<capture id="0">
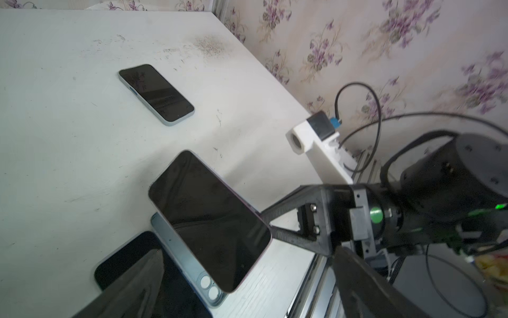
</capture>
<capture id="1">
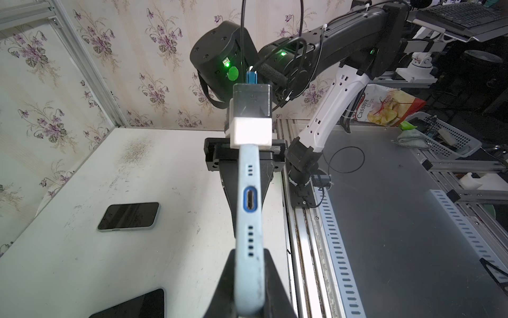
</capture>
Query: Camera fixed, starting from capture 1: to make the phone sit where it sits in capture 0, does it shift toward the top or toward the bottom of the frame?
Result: toward the top
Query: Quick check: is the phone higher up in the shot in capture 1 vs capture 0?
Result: no
